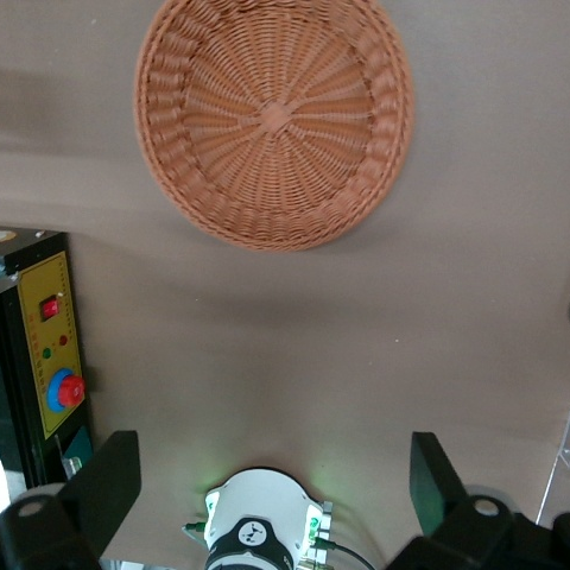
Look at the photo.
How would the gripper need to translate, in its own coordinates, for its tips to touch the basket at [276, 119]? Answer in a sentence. The displacement from the fingertips to the basket at [276, 119] in the end-effector frame is 2.8 centimetres to the left, 18.6 centimetres up and 39.9 centimetres forward.
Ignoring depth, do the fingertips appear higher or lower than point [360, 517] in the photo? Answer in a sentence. The fingertips are higher in the photo.
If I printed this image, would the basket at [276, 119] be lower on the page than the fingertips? No.
